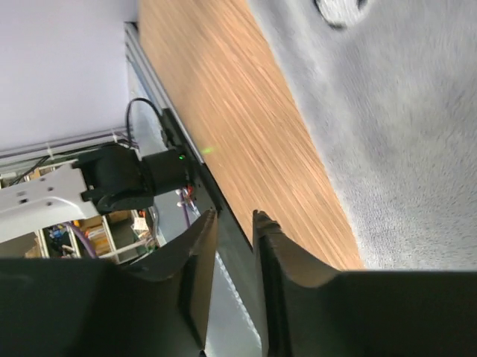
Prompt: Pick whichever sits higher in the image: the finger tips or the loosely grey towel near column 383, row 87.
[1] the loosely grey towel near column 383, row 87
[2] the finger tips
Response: [1]

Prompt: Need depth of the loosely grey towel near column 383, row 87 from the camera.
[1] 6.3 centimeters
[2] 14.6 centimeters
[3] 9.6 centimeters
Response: [2]

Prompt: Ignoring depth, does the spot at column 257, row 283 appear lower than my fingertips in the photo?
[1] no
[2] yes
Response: [2]

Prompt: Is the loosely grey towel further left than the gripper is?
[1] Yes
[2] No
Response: [2]

